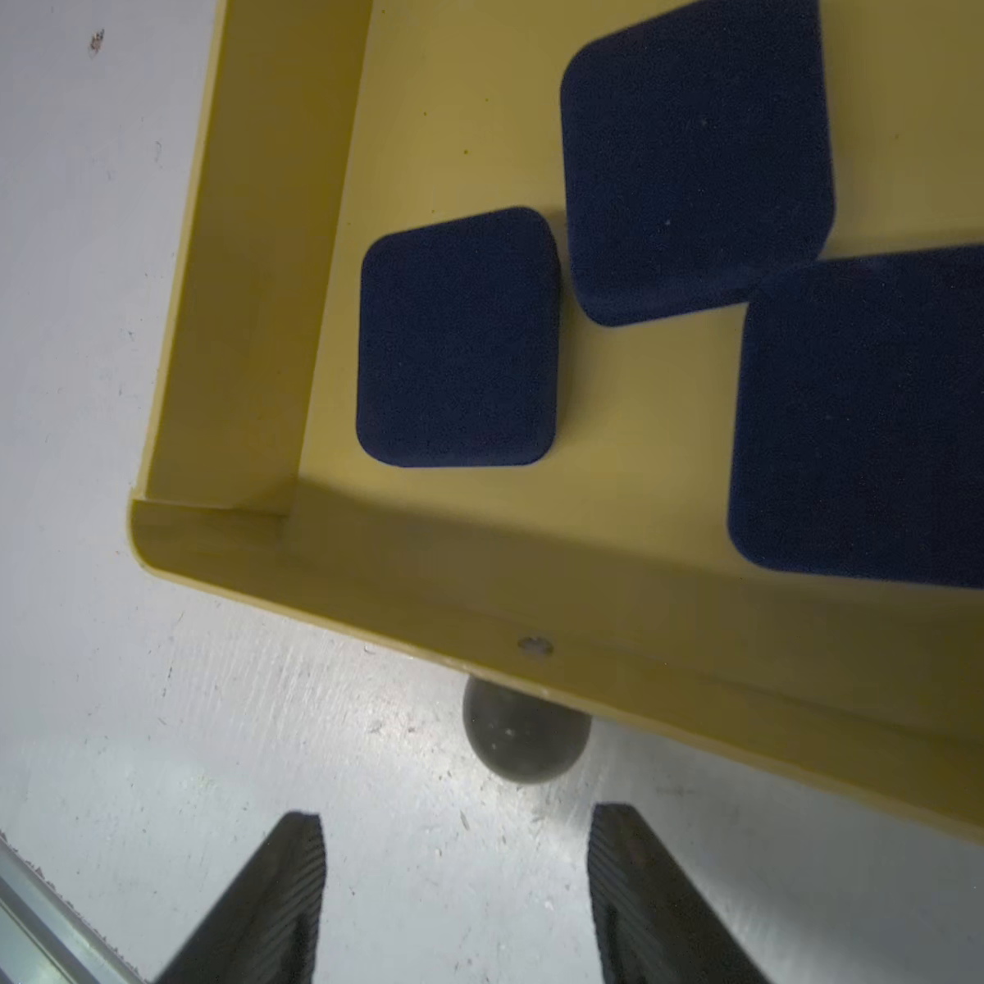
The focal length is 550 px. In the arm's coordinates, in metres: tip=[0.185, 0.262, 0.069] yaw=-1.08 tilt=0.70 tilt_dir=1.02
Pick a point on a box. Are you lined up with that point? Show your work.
Box: at (979, 708)
Spot straight below the gripper: (507, 743)
Gap right in the picture: about 0.098 m
Gap up in the picture: about 0.017 m
Picture right, in the arm's axes = (cos(yaw), sin(yaw)) = (cos(-1.08), sin(-1.08)) = (0.471, -0.882)
Picture up, in the arm's axes = (-sin(yaw), cos(yaw)) = (0.882, 0.471)
Move = gap right * picture right + gap up * picture up = 0.098 * (0.471, -0.882) + 0.017 * (0.882, 0.471) = (0.061, -0.078) m
Target = tip + move = (0.185, 0.262) + (0.061, -0.078) = (0.246, 0.184) m
Length of the move = sqrt(0.061^2 + (-0.078)^2) = 0.099 m
Lined up (within 0.02 m)? 0.099 >= 0.02, so no
